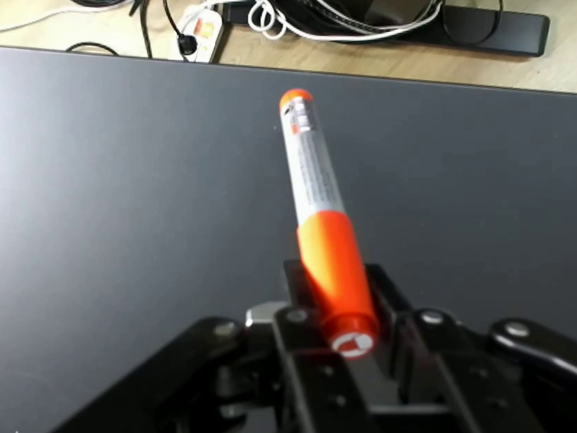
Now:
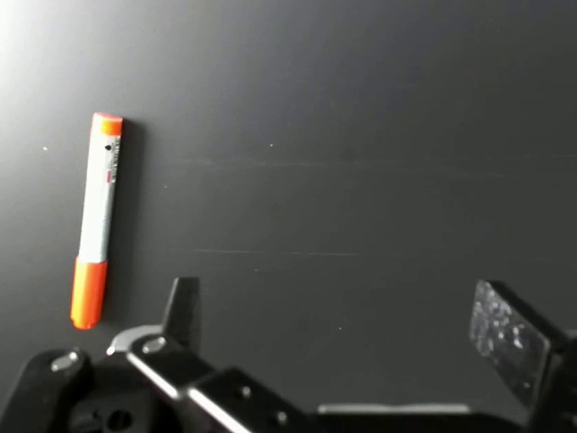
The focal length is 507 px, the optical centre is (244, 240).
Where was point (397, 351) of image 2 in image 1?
out of view
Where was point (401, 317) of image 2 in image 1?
out of view
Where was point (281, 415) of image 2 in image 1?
on the gripper
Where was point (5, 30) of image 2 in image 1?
out of view
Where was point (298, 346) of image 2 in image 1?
out of view
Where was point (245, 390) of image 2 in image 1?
on the gripper
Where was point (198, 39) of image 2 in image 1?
out of view
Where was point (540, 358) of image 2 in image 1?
on the gripper
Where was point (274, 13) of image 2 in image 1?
[24, 315]
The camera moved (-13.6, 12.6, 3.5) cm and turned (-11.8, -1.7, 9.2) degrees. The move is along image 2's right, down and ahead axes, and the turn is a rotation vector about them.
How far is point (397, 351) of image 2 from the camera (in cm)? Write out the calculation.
Match in image 1: out of view, so can't triangulate
Depth by eye ≈ 34.4 cm
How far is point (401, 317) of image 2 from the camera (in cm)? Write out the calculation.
Match in image 1: out of view, so can't triangulate
Depth by eye ≈ 33.5 cm
